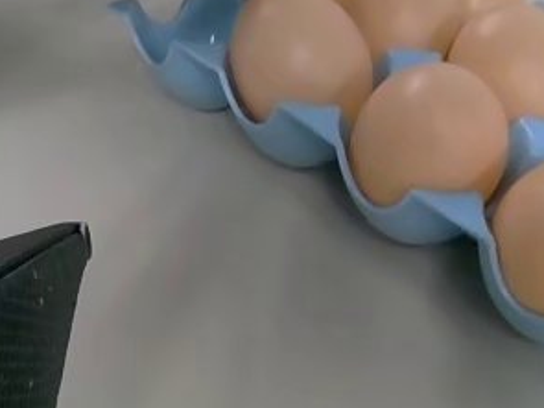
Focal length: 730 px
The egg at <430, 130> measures 1.6 in across.
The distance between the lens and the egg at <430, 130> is 7.2 in.
